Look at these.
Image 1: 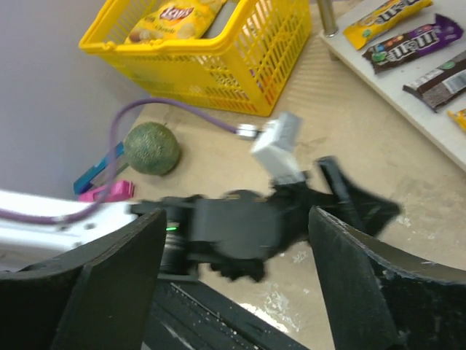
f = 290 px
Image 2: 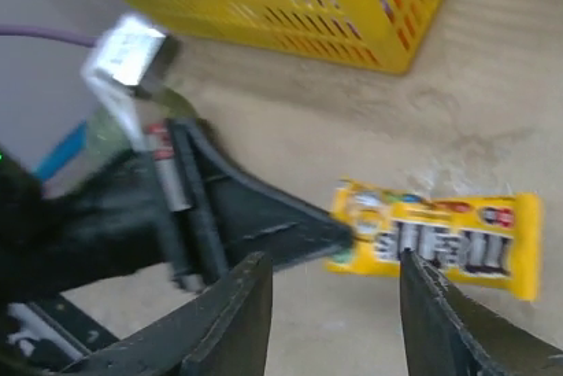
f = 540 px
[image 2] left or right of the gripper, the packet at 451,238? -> right
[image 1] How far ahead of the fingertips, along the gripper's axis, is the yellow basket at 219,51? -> 332 millimeters
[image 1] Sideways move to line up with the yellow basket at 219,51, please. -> left 28 millimeters
